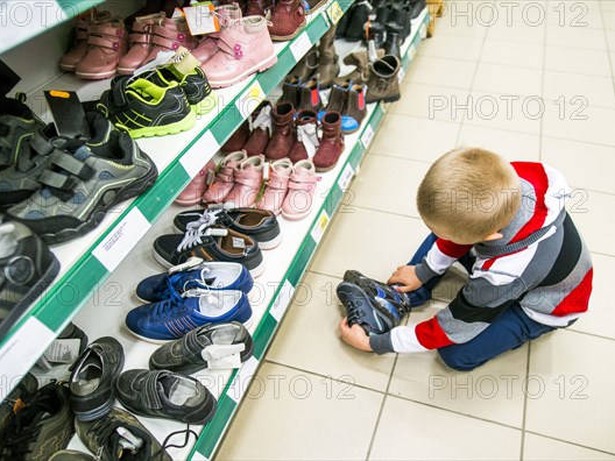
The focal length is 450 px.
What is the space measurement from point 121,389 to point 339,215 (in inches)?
45.4

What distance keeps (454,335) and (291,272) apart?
514 mm

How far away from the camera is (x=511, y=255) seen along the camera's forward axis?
3.51 ft

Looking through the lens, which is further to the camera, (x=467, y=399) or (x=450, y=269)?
(x=450, y=269)

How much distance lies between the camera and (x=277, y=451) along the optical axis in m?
1.29

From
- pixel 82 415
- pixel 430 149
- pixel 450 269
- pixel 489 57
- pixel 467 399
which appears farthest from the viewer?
pixel 489 57

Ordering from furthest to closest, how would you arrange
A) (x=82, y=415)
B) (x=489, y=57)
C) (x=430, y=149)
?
(x=489, y=57)
(x=430, y=149)
(x=82, y=415)

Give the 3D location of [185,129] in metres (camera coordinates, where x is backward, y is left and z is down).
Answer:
(-1.01, 0.27, -0.23)

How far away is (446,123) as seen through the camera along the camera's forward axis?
2.44 metres

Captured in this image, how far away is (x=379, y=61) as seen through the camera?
2045 mm

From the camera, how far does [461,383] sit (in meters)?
1.40

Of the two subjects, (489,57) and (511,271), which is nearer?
(511,271)

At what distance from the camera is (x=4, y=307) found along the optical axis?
62cm

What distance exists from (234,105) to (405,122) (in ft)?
5.06

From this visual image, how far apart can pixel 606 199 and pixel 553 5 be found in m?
2.56

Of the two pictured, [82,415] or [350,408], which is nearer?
[82,415]

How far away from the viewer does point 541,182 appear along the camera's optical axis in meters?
1.11

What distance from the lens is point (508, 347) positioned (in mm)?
1353

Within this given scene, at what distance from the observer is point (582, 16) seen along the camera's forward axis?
3.51 meters

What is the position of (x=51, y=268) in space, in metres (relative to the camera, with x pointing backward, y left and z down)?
(-0.69, 0.39, 0.06)

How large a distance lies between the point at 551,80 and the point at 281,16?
2.14 m

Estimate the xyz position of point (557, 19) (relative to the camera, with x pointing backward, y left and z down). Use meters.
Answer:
(-3.49, -1.94, -1.64)

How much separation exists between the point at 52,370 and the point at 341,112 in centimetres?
141
